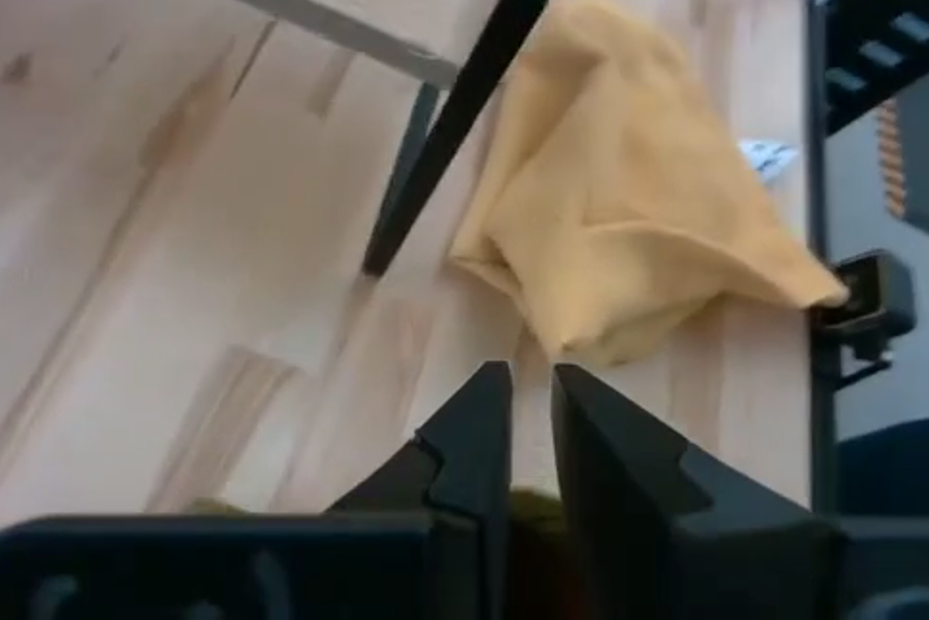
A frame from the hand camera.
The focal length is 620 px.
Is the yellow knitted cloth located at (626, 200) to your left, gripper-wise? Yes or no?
no
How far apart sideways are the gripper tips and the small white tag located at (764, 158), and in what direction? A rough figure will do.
right 0.21 m
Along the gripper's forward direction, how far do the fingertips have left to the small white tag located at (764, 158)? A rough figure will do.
0.39 m
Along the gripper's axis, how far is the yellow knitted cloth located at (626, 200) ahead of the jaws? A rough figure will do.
0.27 m
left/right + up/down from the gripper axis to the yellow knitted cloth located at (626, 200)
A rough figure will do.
right 0.08 m, then down 0.03 m
